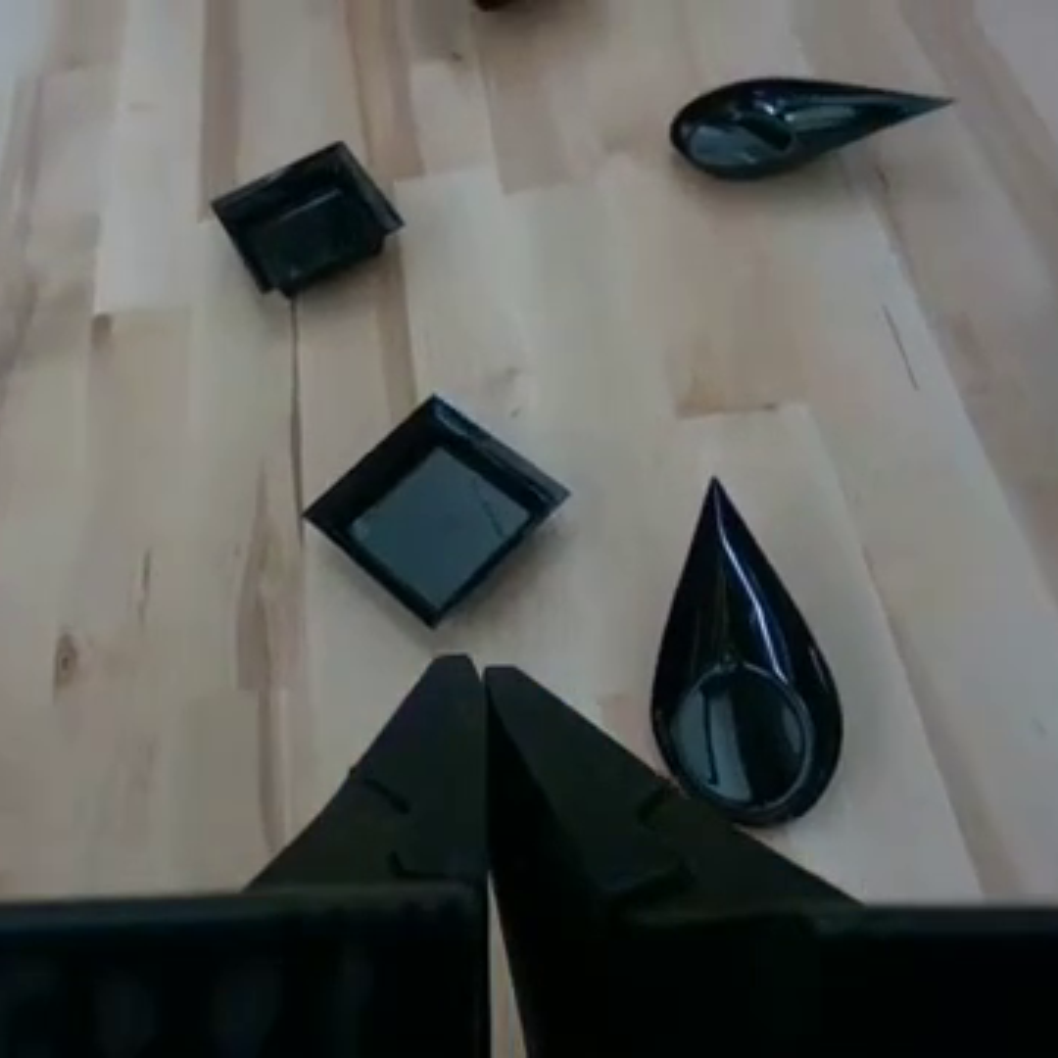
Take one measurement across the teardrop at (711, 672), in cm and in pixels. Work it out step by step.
Real span ≈ 4.9 cm
Edge pixels: (650, 708), (803, 621)
Apparent span = √((803 - 650)² + (708 - 621)²) = 176 px
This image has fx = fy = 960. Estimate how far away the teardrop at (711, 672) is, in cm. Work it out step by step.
Distance = focal length × real span / apparent span = 960 × 4.9 / 176 = 26.7 cm
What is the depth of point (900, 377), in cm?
31.5
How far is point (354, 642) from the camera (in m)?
0.304
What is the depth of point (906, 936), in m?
0.036
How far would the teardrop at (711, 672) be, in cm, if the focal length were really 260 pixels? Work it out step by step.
Distance = focal length × real span / apparent span = 260 × 4.9 / 176 = 7.2 cm
